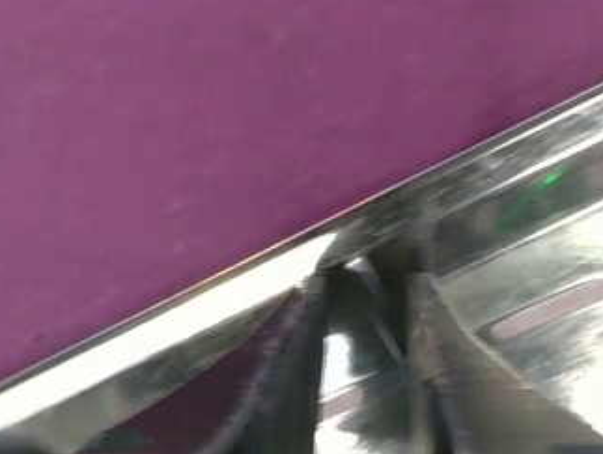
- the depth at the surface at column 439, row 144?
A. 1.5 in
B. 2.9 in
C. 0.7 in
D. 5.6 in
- D
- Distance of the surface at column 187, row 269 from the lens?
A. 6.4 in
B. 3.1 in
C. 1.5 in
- A
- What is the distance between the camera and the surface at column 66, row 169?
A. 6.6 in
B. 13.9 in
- A
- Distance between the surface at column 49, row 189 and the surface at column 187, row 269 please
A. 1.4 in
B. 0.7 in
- A
